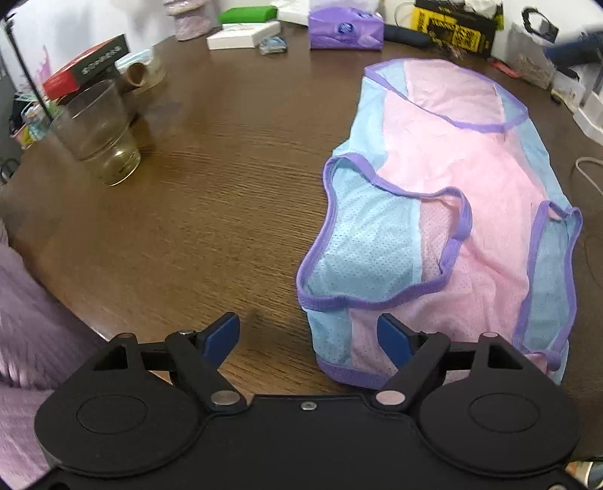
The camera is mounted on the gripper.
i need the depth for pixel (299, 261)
Roughly 201 mm
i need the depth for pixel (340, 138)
Roughly 264 mm
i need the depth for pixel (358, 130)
Roughly 269 mm
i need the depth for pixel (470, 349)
Roughly 82 mm
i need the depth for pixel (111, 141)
Roughly 219 mm
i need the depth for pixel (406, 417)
Roughly 53 mm
